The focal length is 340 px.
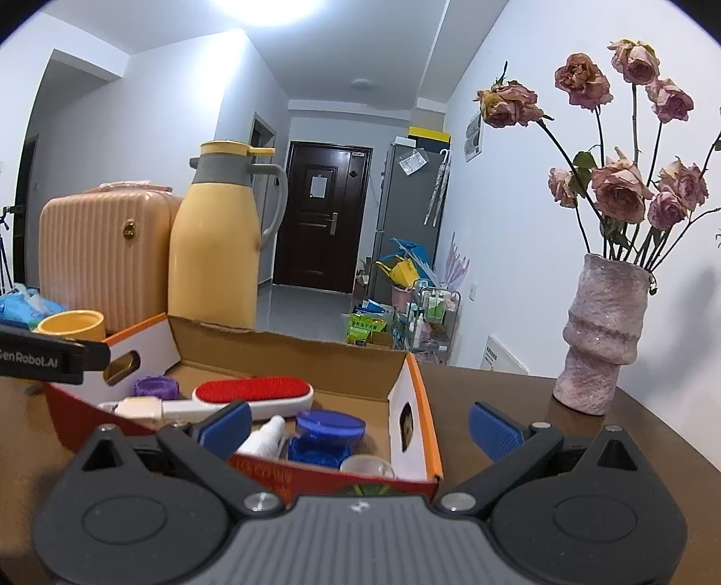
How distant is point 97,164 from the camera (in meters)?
2.242

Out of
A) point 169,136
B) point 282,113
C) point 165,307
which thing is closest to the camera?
point 165,307

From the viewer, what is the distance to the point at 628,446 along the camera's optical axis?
6.4 cm

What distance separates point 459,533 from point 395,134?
15.789 ft

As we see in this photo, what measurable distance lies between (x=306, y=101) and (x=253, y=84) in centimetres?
141.2

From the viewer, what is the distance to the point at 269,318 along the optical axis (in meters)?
3.281

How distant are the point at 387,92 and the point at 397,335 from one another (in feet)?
9.819

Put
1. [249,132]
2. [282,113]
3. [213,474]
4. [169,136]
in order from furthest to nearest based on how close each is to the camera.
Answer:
1. [282,113]
2. [249,132]
3. [169,136]
4. [213,474]

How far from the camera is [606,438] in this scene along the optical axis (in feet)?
0.227

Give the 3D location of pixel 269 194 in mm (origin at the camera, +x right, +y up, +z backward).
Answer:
(-1201, 1707, -4041)

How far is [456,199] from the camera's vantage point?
2.376 metres

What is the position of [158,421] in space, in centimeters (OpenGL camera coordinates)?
(-16.9, -8.1, -23.5)

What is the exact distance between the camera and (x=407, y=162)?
270.2 centimetres

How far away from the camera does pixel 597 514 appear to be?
4.4 cm

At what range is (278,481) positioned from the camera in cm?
18.1

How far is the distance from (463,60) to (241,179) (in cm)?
277.4

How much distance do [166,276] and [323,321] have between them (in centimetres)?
299.9

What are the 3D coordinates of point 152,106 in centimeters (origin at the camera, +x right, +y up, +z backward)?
(-190.6, 198.9, -211.4)

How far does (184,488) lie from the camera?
0.054 m

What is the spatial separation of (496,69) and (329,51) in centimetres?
184.2

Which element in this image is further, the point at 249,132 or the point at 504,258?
the point at 249,132

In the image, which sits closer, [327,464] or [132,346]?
[327,464]

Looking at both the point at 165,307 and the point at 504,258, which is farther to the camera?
the point at 504,258
